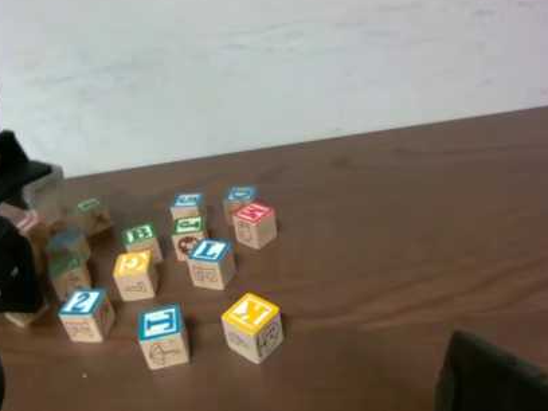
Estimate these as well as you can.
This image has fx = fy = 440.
the yellow block at x=251, y=310 offset left or right (millimeters; count right as positive) = 25
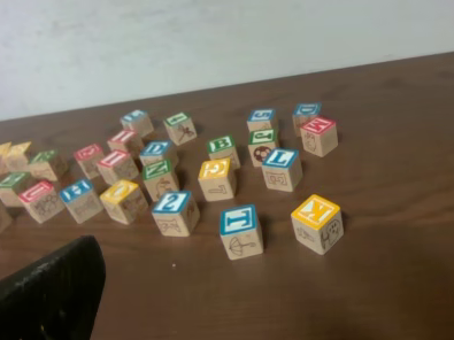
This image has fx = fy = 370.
the yellow block at x=316, y=209 offset left or right (millimeters; use signs: + is right) = 25
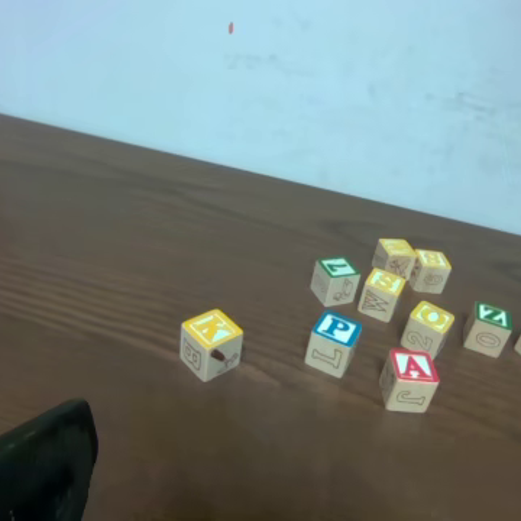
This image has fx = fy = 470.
the green-lettered cube at x=486, y=332 offset left or right (millimeters; count right as positive) = 135
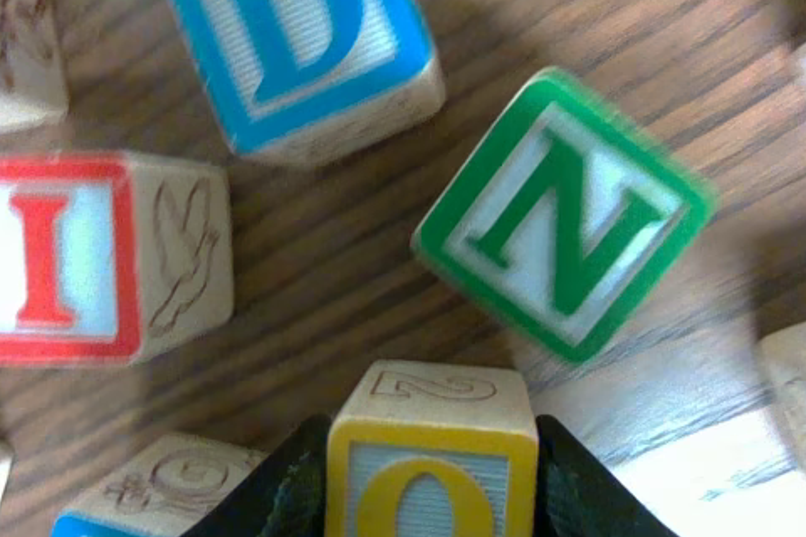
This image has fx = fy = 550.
the green-lettered cube at x=568, y=213 offset left or right (millimeters; positive means right) = 20
